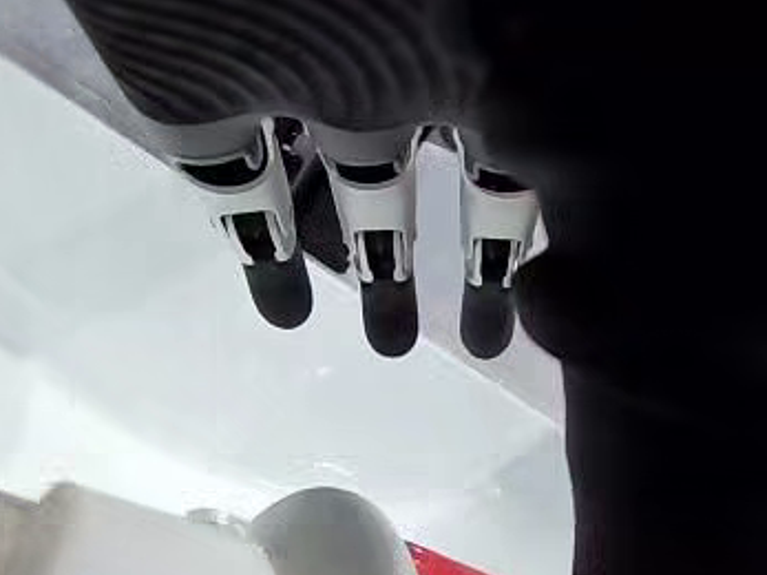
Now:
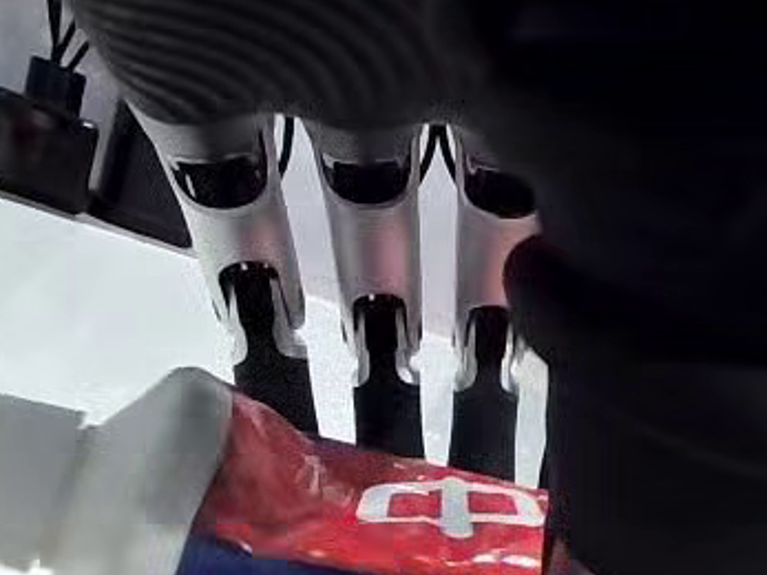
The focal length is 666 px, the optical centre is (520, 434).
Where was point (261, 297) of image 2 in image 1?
moved
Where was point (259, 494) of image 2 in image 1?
moved
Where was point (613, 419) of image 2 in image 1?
on the gripper
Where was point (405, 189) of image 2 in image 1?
on the gripper
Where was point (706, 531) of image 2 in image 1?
on the gripper
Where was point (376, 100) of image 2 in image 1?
on the gripper
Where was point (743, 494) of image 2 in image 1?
on the gripper
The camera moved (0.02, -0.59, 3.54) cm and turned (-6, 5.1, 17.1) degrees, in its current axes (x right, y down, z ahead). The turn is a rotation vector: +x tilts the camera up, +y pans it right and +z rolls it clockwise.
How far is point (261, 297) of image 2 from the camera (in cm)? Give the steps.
In image 1: it moved, so can't triangulate
Depth ≈ 14.2 cm
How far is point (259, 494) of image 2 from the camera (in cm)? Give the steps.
In image 1: it moved, so can't triangulate
Depth ≈ 10.2 cm
